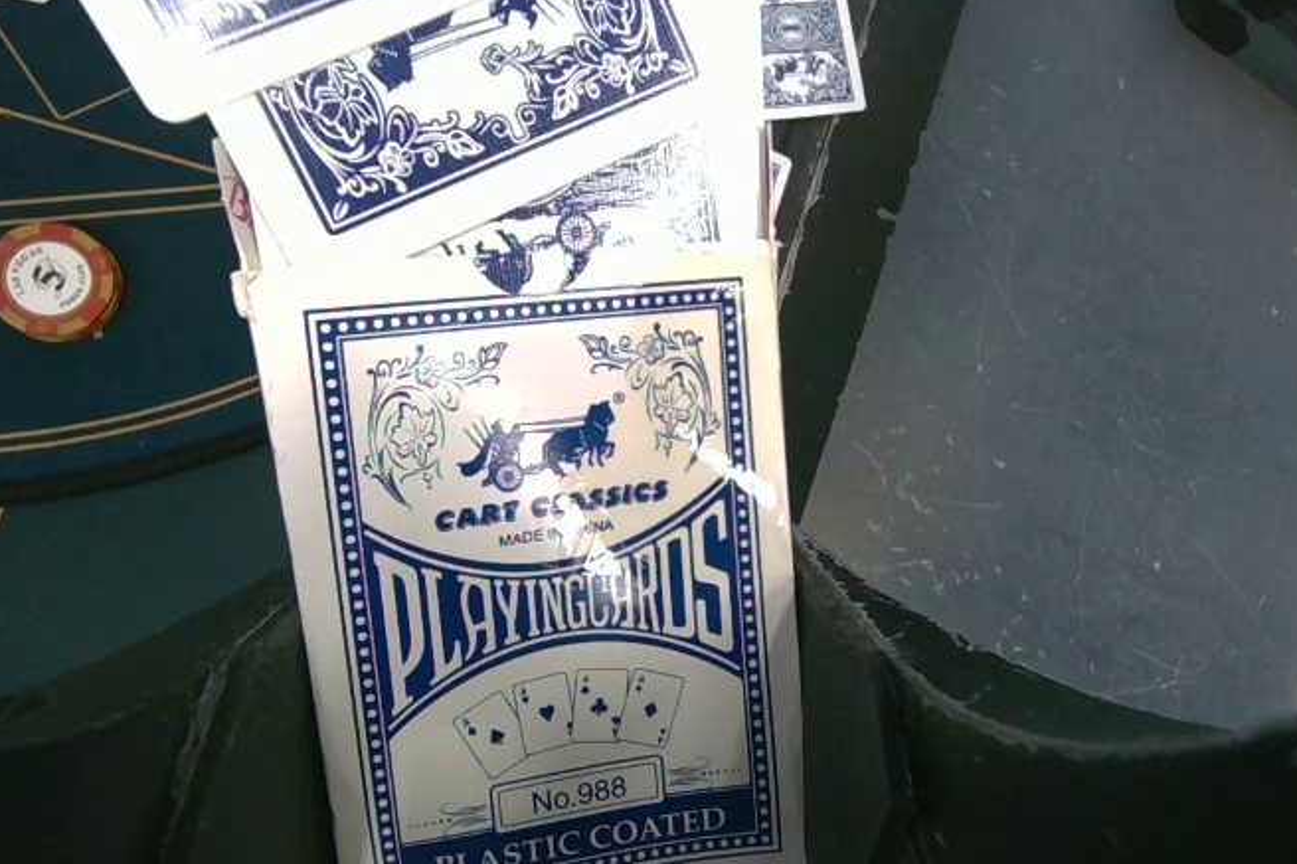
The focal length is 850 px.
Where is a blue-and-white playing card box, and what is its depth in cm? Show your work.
Position in the image: (544, 568)
Opposite edges: (295, 578), (791, 550)
Size in the image = sqrt((791 - 295)^2 + (578 - 550)^2) = 497 px
True size ≈ 6.3 cm
Distance = focal length * true size / size in the image = 850 * 6.3 / 497 = 10.8 cm
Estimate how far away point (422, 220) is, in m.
0.099
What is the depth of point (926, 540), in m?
0.423
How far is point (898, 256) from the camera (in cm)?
42.4
